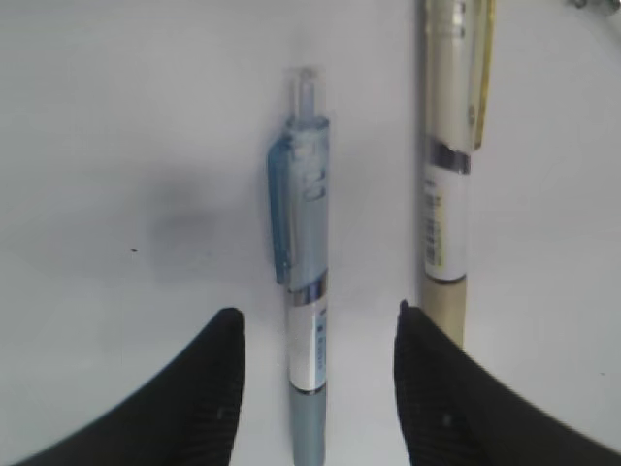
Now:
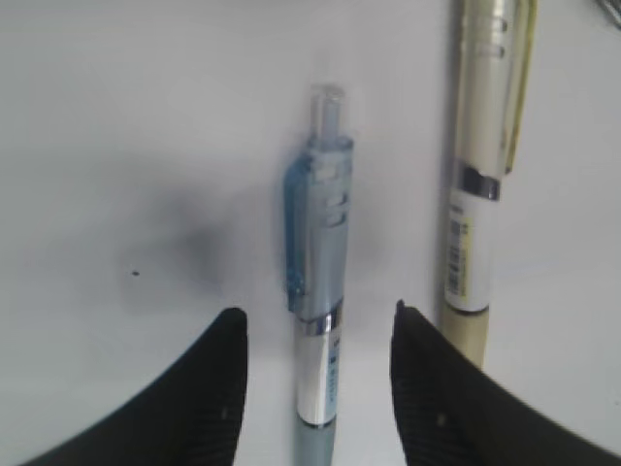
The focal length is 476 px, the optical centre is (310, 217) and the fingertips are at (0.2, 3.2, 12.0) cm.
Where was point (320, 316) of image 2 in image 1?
[306, 286]
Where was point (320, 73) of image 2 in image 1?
[296, 59]
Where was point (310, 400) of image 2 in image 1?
[301, 367]
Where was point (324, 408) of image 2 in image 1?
[314, 375]
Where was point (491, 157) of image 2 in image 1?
[459, 133]
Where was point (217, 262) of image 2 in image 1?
[212, 239]
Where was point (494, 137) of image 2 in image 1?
[461, 113]
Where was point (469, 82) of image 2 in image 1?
[434, 62]
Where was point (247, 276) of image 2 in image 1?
[239, 251]
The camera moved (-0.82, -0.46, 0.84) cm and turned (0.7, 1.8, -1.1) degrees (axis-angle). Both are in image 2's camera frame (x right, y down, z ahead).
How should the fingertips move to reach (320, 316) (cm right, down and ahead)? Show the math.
Match in image 1: (306, 286)
Lens distortion: small
Corrected for the turn = (306, 286) rotated by (-0.7, -1.8, 1.1) degrees = (290, 292)
Disparity in x = 290 − 320 = -30 px
Pixels from centre = 290 − 310 = -20 px
Depth = (focal length × move right − pixels from centre × move ahead) / disparity = (476 × (-0.82) − (-20) × 0.84) / (-30) = (-390.32 − (-16.8)) / (-30) = -373.52 / (-30) = 12.5 cm
Right of the camera = (x − centre x) × depth / focal length = (320 − 310) × 12.5 / 476 = 0.3 cm
Down from the camera = (y − centre y) × depth / focal length = (316 − 217) × 12.5 / 476 = 2.6 cm
From the fingertips = (right, down, depth) − fingertips = (0.3, 2.6, 12.5) − (0.2, 3.2, 12.0) = (0.1, -0.6, 0.5) cm
Would closing now pinch that exact spot? maybe
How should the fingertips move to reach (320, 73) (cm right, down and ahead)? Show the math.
Match in image 1: (296, 59)
Lens distortion: small
Corrected for the turn = (296, 59) rotated by (-0.7, -1.8, 1.1) degrees = (284, 65)
Disparity in x = 284 − 320 = -36 px
Pixels from centre = 284 − 310 = -26 px
Depth = (focal length × move right − pixels from centre × move ahead) / disparity = (476 × (-0.82) − (-26) × 0.84) / (-36) = (-390.32 − (-21.84)) / (-36) = -368.48 / (-36) = 10.2 cm
Right of the camera = (x − centre x) × depth / focal length = (320 − 310) × 10.2 / 476 = 0.2 cm
Down from the camera = (y − centre y) × depth / focal length = (73 − 217) × 10.2 / 476 = -3.1 cm
From the fingertips = (right, down, depth) − fingertips = (0.2, -3.1, 10.2) − (0.2, 3.2, 12.0) = (0.0, -6.3, -1.8) cm
Would closing now pinch that exact spot? no
